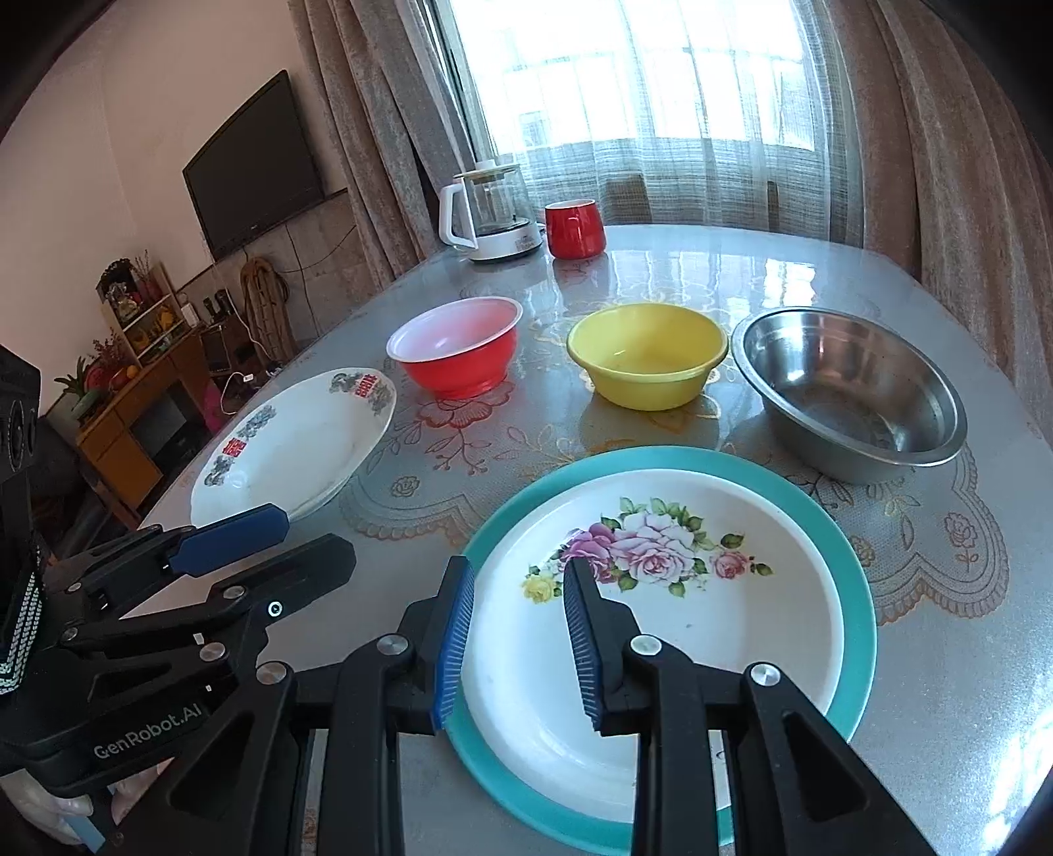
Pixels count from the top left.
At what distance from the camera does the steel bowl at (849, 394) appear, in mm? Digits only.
219

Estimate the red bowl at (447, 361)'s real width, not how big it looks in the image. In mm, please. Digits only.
88

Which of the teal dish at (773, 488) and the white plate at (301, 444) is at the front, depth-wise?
teal dish

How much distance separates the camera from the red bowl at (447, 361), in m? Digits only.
0.282

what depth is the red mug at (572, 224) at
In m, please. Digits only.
0.515

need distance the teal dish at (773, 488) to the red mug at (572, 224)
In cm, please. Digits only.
48.9

